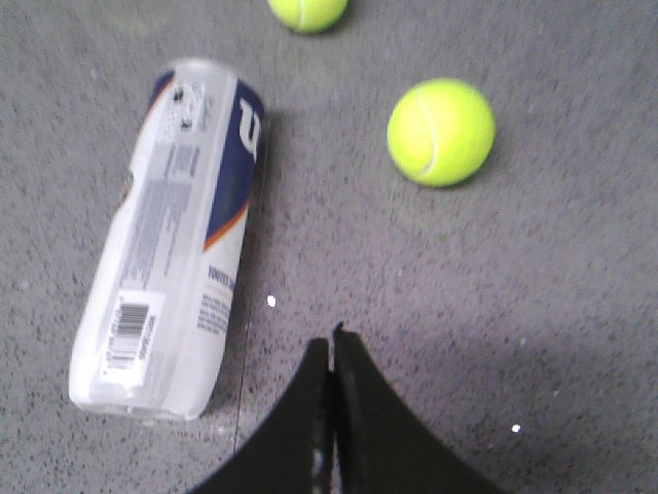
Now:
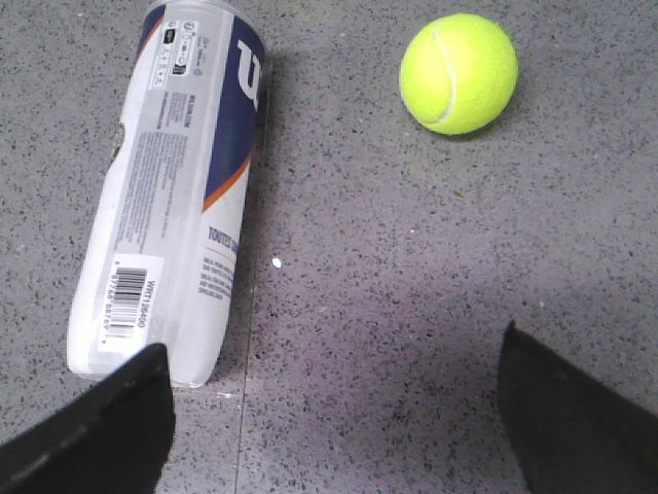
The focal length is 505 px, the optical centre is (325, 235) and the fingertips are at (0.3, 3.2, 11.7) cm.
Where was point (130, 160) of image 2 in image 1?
[137, 204]
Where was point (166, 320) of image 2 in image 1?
[165, 354]
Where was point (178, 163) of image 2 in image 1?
[182, 208]
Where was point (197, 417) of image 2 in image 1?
[191, 449]
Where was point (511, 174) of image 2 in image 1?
[491, 221]
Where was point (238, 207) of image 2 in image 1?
[236, 248]
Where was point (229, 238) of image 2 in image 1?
[227, 277]
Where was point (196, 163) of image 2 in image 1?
[199, 208]
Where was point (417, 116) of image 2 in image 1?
[404, 168]
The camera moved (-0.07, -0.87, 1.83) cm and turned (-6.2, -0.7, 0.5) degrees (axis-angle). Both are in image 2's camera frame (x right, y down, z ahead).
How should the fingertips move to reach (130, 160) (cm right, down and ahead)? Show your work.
In image 1: (137, 204)
Lens distortion: small, but the point shifts too little to triangulate reliably
Depth ≈ 25.7 cm
Right of the camera = (x - centre x) * depth / focal length = (130 - 325) * 25.7 / 505 = -9.9 cm
Down from the camera = (y - centre y) * depth / focal length = (160 - 235) * 25.7 / 505 = -3.8 cm
Offset = (right, down, depth) - fingertips = (-9.9, -3.8, 25.7) - (0.3, 3.2, 11.7) = (-10.2, -7.0, 14.0) cm
Would closing now pinch that exact spot? no
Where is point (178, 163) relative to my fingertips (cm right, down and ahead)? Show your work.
In image 1: (182, 208)
Lens distortion: small
With the camera's turn undone = (182, 208) rotated by (6.2, 0.7, -0.5) degrees = (187, 154)
Shift in x = 187 - 178 = 9 px, too small to triangulate
Depth ≈ 25.6 cm
Right of the camera = (x - centre x) * depth / focal length = (178 - 325) * 25.6 / 505 = -7.5 cm
Down from the camera = (y - centre y) * depth / focal length = (163 - 235) * 25.6 / 505 = -3.6 cm
Offset = (right, down, depth) - fingertips = (-7.5, -3.6, 25.6) - (0.3, 3.2, 11.7) = (-7.8, -6.8, 13.9) cm
Would closing now pinch that exact spot? no
